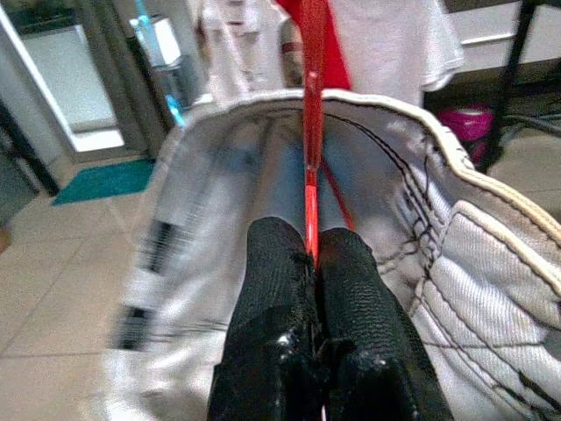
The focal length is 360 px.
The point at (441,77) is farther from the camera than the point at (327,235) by 63.9 centimetres.
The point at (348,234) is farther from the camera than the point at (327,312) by 2.2 centimetres.
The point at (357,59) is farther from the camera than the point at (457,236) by 65.7 centimetres.
